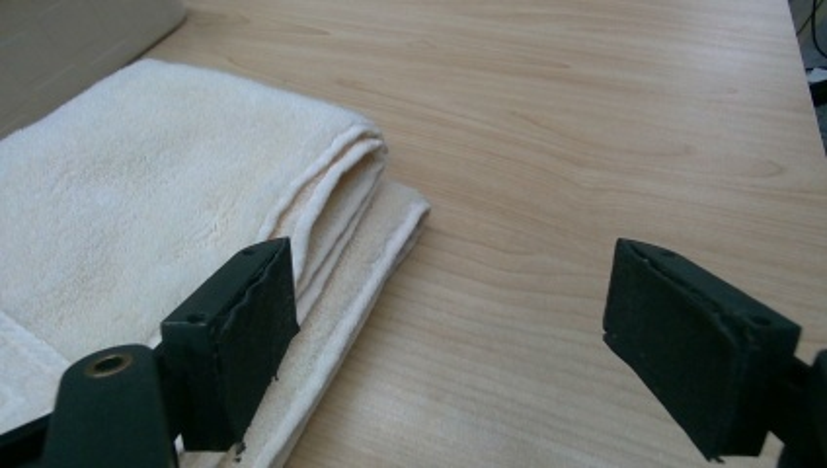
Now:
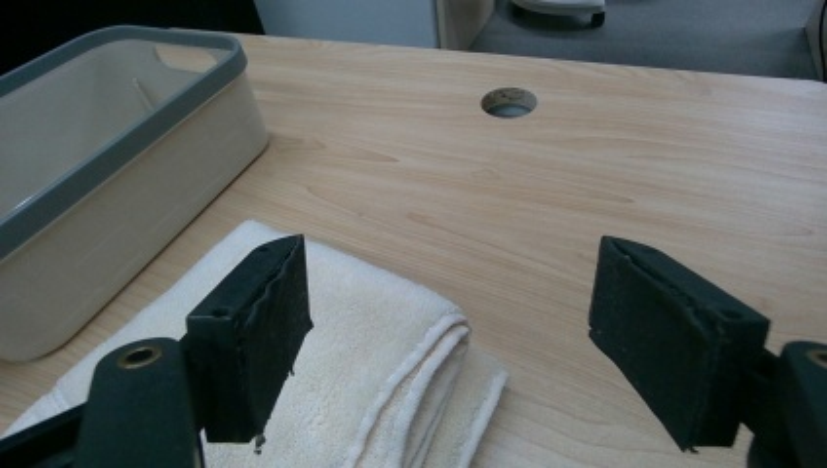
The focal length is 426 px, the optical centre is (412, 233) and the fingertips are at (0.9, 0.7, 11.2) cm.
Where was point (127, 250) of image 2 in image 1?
[6, 103]
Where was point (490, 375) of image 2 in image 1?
[408, 202]
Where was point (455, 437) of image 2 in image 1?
[368, 254]
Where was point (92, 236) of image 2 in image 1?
out of view
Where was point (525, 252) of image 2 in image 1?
[458, 111]
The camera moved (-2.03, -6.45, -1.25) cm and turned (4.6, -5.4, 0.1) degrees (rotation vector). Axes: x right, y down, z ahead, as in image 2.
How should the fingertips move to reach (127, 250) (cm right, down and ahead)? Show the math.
Same point in image 1: (6, 103)
Lens distortion: small
With the camera's turn undone = (6, 103) rotated by (-4.6, 5.4, -0.1) degrees = (83, 149)
Parallax in y = 149 - 250 = -101 px
Pixels from centre = 149 - 233 = -84 px
Depth = (focal length * move down - pixels from centre * move ahead) / parallax = (426 * (-6.45) - (-84) * (-1.25)) / (-101) = (-2747.7 - 105) / (-101) = -2852.7 / (-101) = 28.2 cm
Right of the camera: about -19.0 cm
Down from the camera: about 1.2 cm
Offset = (right, down, depth) - fingertips = (-19.0, 1.2, 28.2) - (0.9, 0.7, 11.2) = (-19.9, 0.5, 17.0) cm
Between the fingers? no
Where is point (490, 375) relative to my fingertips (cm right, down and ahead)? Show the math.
Same point in image 1: (408, 202)
Lens distortion: small
With the camera's turn undone = (408, 202) rotated by (-4.6, 5.4, -0.1) degrees = (448, 236)
Parallax in y = 236 - 375 = -139 px
Pixels from centre = 236 - 233 = 3 px
Depth = (focal length * move down - pixels from centre * move ahead) / parallax = (426 * (-6.45) - 3 * (-1.25)) / (-139) = (-2747.7 - (-3.75)) / (-139) = -2743.95 / (-139) = 19.7 cm
Right of the camera = (x - centre x) * depth / focal length = (490 - 412) * 19.7 / 426 = 3.6 cm
Down from the camera = (y - centre y) * depth / focal length = (375 - 233) * 19.7 / 426 = 6.6 cm
Offset = (right, down, depth) - fingertips = (3.6, 6.6, 19.7) - (0.9, 0.7, 11.2) = (2.7, 5.9, 8.5) cm
Between the fingers? no
